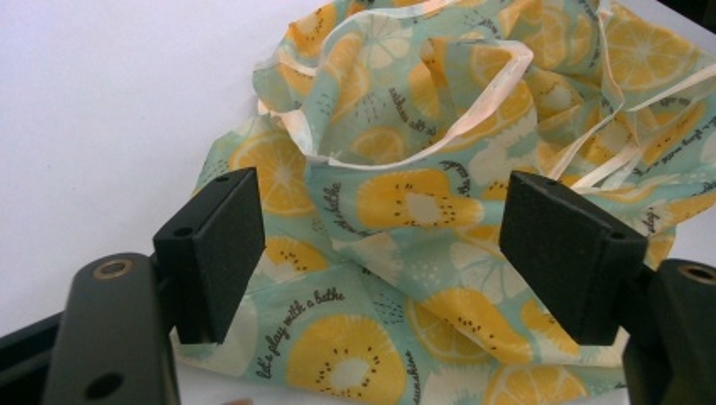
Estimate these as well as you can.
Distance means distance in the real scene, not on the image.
Operator: How far off is point (423, 26) from point (56, 297)? Don't use digits.
Robot: nine inches
Operator: How far off is point (608, 223) from point (630, 68)? Don't use digits.
Robot: eight inches
Operator: How far off is point (640, 167) from point (416, 259)? Don't use digits.
Robot: six inches
Operator: Can you tell how far point (416, 259) is from the camera? Don't use digits.
Robot: six inches
Operator: Could you estimate how far point (423, 26) is from the camera? Don't use digits.
Robot: eight inches
Operator: Which one is less deep in the scene, point (630, 68) or point (608, 223)?
Robot: point (608, 223)
Operator: Answer this for the image: point (640, 167) closer to the camera than point (56, 297)? Write 1 for yes and 0 for no.
Robot: 0
Operator: In this photo, does point (488, 255) lie less than 2 inches from the point the shot was taken from? Write 1 for yes and 0 for no.
Robot: 0
